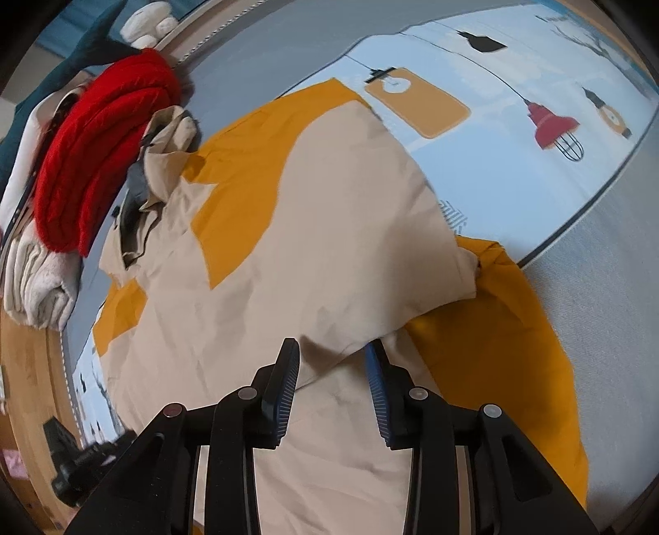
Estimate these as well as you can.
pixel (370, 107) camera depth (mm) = 205
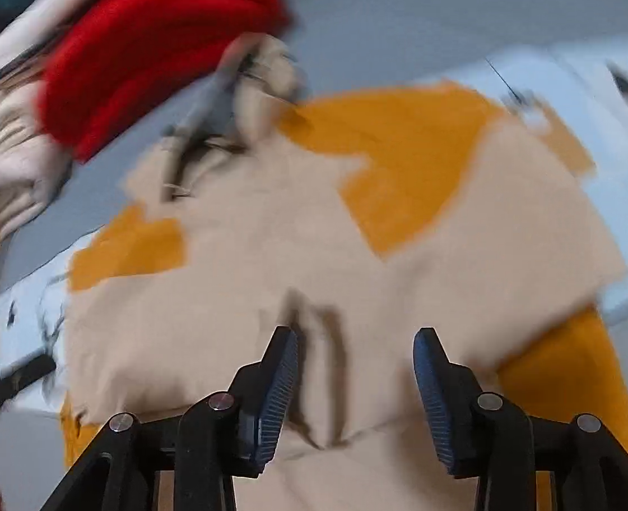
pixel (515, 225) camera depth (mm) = 215
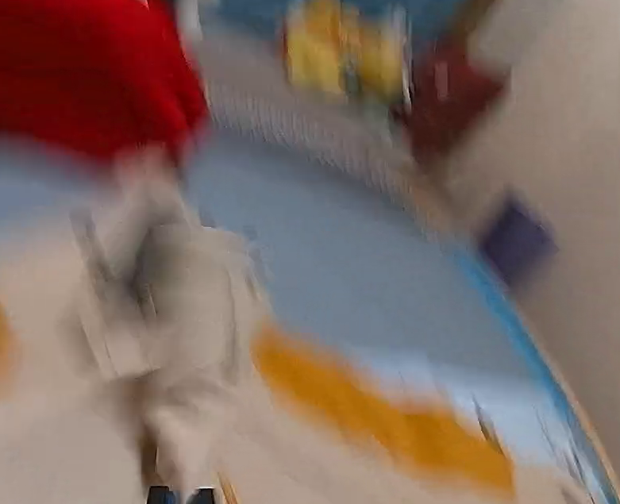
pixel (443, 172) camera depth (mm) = 1509
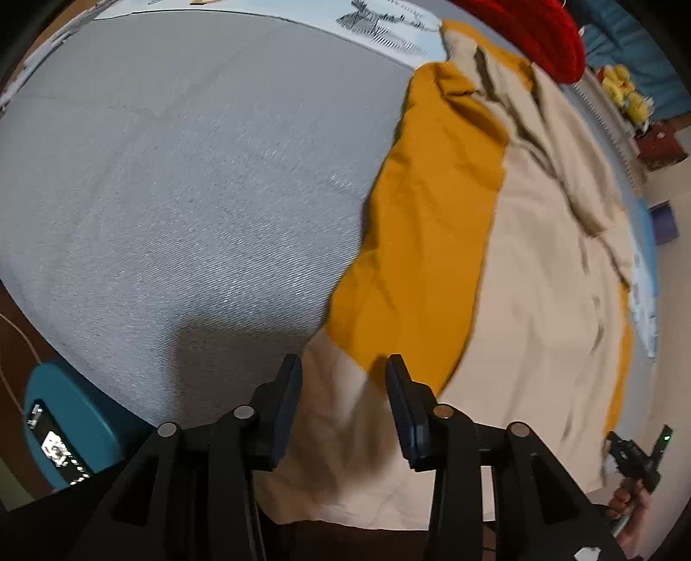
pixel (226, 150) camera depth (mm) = 155
